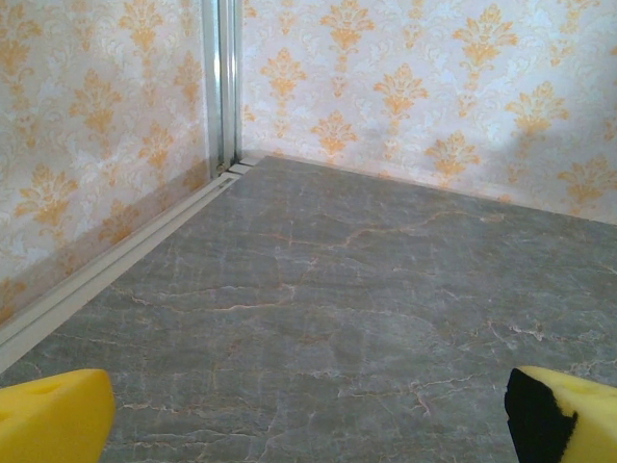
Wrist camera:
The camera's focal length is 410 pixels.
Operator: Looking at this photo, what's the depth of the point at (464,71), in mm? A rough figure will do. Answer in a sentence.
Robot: From the viewpoint of this photo, the point at (464,71) is 435mm away.
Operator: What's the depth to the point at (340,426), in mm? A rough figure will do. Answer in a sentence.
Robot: The camera depth at the point at (340,426) is 212mm.
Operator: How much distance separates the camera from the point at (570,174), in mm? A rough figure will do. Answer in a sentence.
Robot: The point at (570,174) lies at roughly 443mm from the camera.
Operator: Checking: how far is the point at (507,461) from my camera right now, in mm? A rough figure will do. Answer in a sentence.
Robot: Measured from the camera, the point at (507,461) is 203mm away.
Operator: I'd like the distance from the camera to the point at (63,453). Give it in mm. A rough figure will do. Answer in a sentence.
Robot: In this image, the depth of the point at (63,453) is roughly 78mm.
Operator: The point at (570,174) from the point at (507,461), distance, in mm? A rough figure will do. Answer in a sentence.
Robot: In the real scene, the point at (570,174) and the point at (507,461) are separated by 349mm, point to point.
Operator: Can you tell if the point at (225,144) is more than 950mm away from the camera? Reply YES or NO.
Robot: NO
